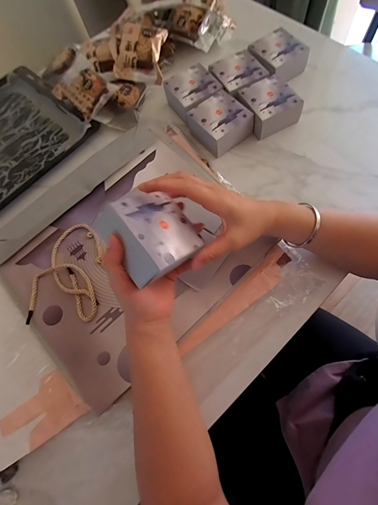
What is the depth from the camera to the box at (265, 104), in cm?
50.9
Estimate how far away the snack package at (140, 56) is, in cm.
55.7
